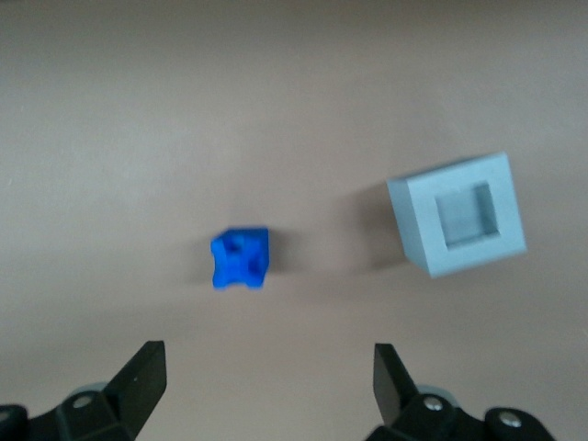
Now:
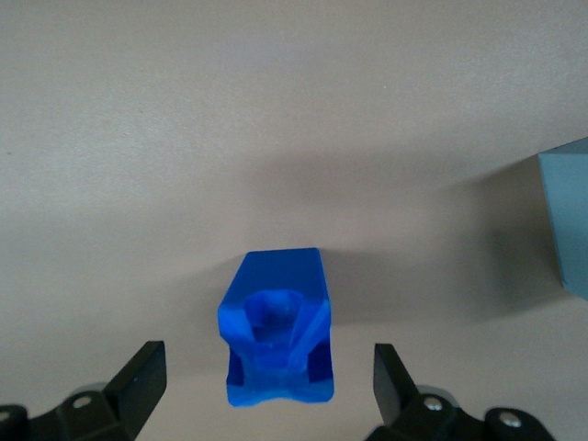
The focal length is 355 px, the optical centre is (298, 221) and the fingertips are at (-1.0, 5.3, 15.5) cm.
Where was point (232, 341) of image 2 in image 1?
[216, 255]
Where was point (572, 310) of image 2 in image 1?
[411, 269]
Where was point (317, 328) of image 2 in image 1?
[252, 251]
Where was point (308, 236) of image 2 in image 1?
[261, 218]
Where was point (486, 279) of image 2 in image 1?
[360, 249]
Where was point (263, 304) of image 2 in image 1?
[231, 242]
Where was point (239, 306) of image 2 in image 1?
[220, 240]
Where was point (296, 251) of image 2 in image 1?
[255, 228]
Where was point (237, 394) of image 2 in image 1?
[217, 279]
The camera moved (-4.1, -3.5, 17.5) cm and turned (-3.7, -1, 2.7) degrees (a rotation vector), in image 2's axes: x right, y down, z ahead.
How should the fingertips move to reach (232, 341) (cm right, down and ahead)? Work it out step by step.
Match in image 1: (216, 255)
Lens distortion: small
With the camera's turn undone = (216, 255) rotated by (3.7, 1, -2.7) degrees = (224, 236)
Disparity in y = 236 - 341 = -105 px
Pixels from centre = 236 - 221 = 15 px
Depth = (focal length * move down - pixels from centre * move ahead) / disparity = (355 * (-3.5) - 15 * 17.5) / (-105) = (-1242.5 - 262.5) / (-105) = -1505 / (-105) = 14.3 cm
Right of the camera = (x - centre x) * depth / focal length = (232 - 298) * 14.3 / 355 = -2.7 cm
Down from the camera = (y - centre y) * depth / focal length = (341 - 221) * 14.3 / 355 = 4.8 cm
Offset = (right, down, depth) - fingertips = (-2.7, 4.8, 14.3) - (-1.0, 5.3, 15.5) = (-1.7, -0.5, -1.2) cm
Between the fingers? yes
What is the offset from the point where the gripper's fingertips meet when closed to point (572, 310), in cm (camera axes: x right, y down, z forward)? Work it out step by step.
Match in image 1: (411, 269)
Lens distortion: small
With the camera's turn undone = (411, 269) rotated by (3.7, 1, -2.7) degrees = (419, 241)
Disparity in x = 419 - 572 = -153 px
Pixels from centre = 419 - 298 = 121 px
Depth = (focal length * move right - pixels from centre * move ahead) / disparity = (355 * (-4.1) - 121 * 17.5) / (-153) = (-1455.5 - 2117.5) / (-153) = -3573 / (-153) = 23.4 cm
Right of the camera: about 18.3 cm
Down from the camera: about 6.0 cm
Offset = (right, down, depth) - fingertips = (18.3, 6.0, 23.4) - (-1.0, 5.3, 15.5) = (19.3, 0.7, 7.9) cm
Between the fingers? no
